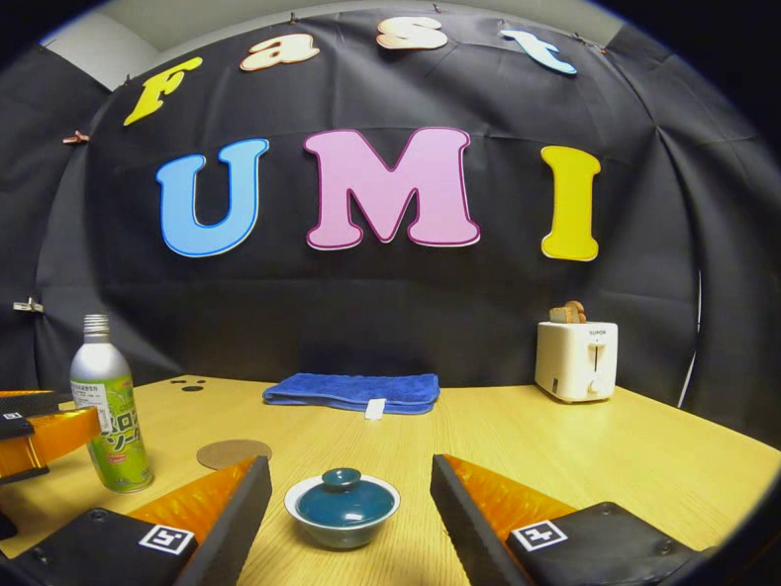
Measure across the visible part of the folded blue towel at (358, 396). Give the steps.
Actual size ≈ 36.2 cm
Edge pixels: (262, 396), (439, 396)
Size in pixels = 439 - 262 = 177 px
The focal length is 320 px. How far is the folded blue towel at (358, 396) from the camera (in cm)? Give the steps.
Depth = focal length × actual size / size in pixels = 320 × 36.2 / 177 = 65.4 cm
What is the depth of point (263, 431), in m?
0.46
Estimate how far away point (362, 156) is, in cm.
61.3
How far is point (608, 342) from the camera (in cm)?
43.7
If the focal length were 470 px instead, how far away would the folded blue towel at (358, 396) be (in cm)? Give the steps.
Depth = focal length × actual size / size in pixels = 470 × 36.2 / 177 = 96.1 cm
